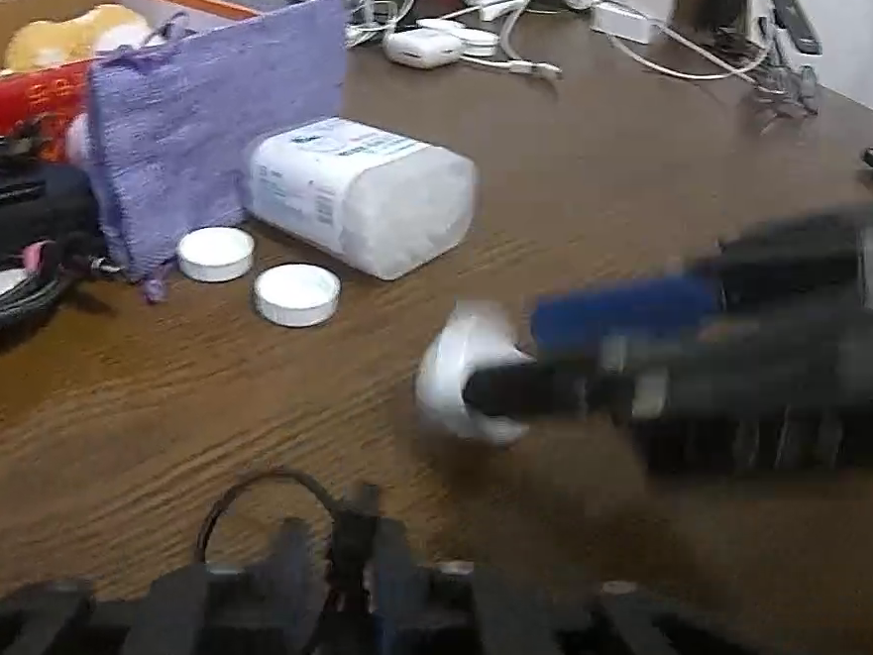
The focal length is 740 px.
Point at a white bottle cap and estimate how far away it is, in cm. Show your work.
Location: (294, 293)
Opposite edges: (255, 295), (338, 295)
Span in pixels = 338 - 255 = 83 px
Real span: about 3.1 cm
Distance = focal length * real span / span in pixels = 740 * 3.1 / 83 = 27.6 cm
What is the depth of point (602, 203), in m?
0.378
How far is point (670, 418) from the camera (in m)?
0.131
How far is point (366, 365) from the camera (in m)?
0.258
